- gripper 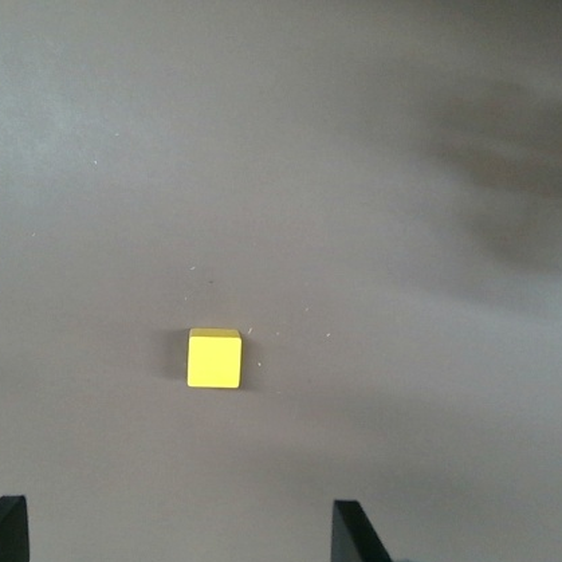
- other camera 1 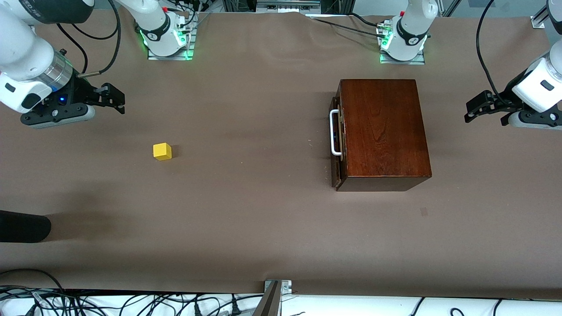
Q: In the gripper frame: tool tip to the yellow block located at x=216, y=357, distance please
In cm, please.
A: 33.1cm.
